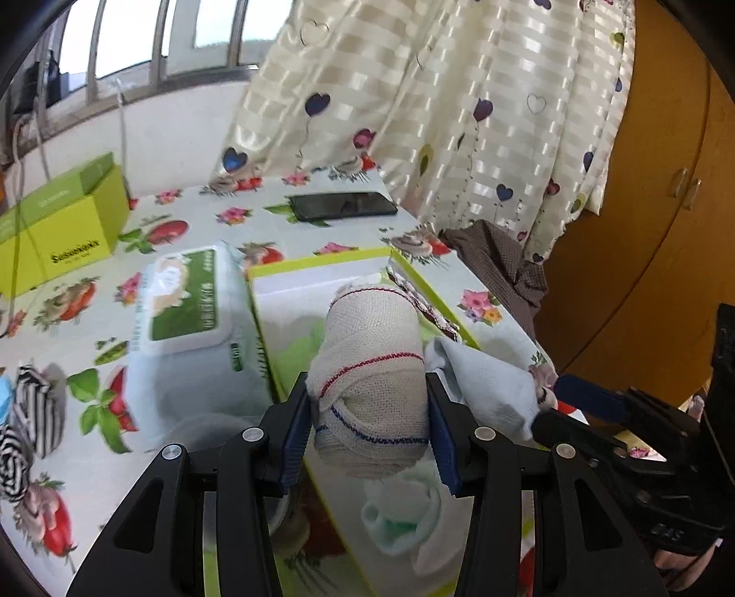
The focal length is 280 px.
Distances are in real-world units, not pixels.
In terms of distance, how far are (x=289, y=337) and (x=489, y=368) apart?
149 mm

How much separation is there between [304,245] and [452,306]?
17.8 cm

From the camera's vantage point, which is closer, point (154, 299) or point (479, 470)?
point (479, 470)

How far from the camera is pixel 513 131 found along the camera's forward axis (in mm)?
476

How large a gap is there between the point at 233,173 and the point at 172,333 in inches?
14.68

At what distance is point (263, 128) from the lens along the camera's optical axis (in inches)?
13.88

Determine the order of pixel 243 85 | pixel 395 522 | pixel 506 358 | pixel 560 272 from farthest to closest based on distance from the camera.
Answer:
pixel 560 272
pixel 243 85
pixel 506 358
pixel 395 522

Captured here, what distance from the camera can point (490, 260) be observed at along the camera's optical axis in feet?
1.76

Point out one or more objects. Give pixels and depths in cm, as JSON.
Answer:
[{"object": "bandage roll", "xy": [372, 368], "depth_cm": 9.8}]

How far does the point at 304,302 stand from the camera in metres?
0.25

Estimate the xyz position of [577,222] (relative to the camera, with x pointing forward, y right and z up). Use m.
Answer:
(0.640, 0.630, 0.259)

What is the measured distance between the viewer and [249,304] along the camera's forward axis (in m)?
0.18

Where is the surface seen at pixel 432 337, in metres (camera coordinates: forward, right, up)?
(0.195, 0.047, -0.020)

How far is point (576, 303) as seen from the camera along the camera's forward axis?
2.312 feet

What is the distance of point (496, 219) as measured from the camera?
658mm

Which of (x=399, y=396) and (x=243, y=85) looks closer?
(x=399, y=396)

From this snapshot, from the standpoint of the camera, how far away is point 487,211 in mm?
650

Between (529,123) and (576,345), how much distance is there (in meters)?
0.68
